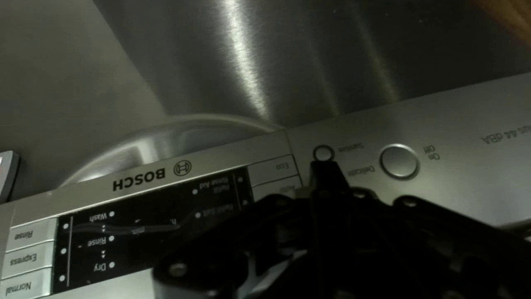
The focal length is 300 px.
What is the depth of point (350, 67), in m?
0.25
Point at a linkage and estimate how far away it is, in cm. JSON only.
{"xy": [223, 236], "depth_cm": 9.9}
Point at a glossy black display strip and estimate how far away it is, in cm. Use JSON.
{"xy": [140, 232], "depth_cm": 17.7}
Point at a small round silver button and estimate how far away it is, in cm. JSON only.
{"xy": [323, 153], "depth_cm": 18.7}
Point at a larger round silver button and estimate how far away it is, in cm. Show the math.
Position in the image: (399, 160)
Endpoints: (379, 162), (419, 162)
Apparent span = 419 - 379 = 40 px
Physical span ≈ 2.3 cm
Depth = focal length · physical span / apparent span = 300 · 2.3 / 40 = 17.2 cm
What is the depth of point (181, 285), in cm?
7.9
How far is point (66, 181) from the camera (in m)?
0.22
